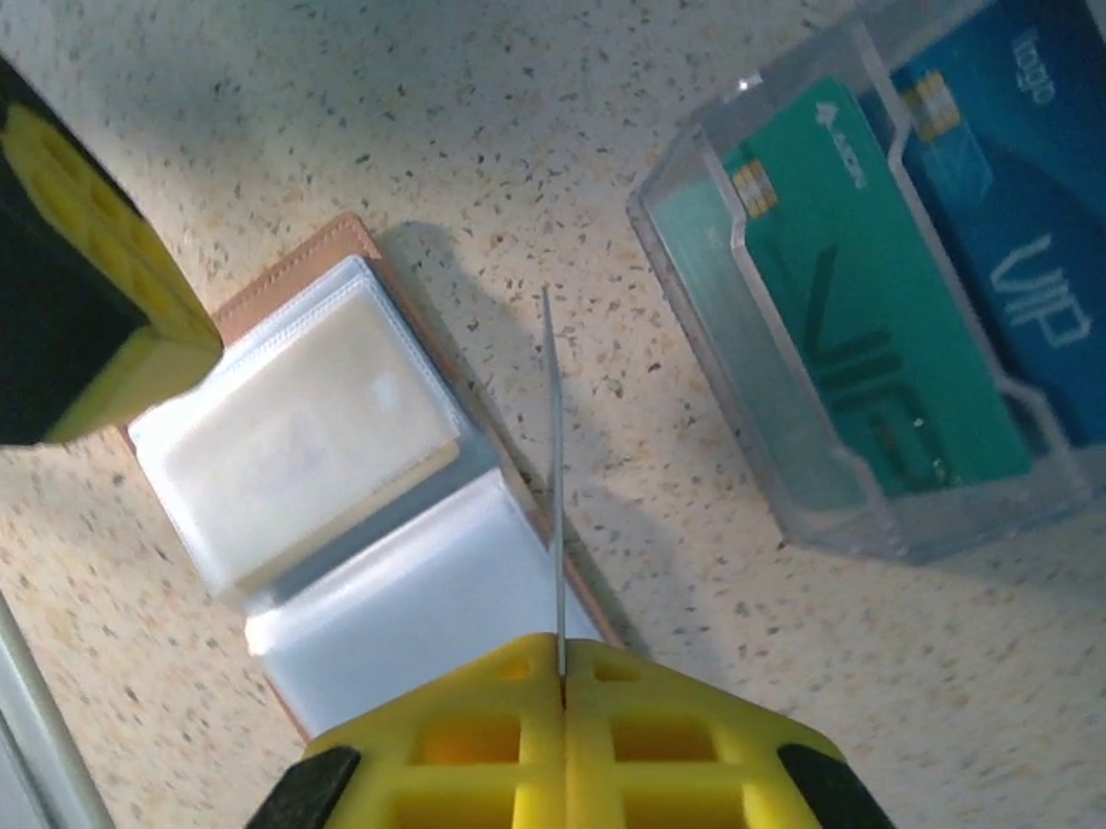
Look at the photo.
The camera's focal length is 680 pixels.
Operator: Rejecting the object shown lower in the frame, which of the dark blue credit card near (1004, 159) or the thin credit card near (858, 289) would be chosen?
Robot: The dark blue credit card.
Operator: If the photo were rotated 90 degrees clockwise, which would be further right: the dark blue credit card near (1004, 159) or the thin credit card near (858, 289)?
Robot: The dark blue credit card.
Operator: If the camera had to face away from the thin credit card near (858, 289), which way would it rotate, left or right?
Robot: Left.
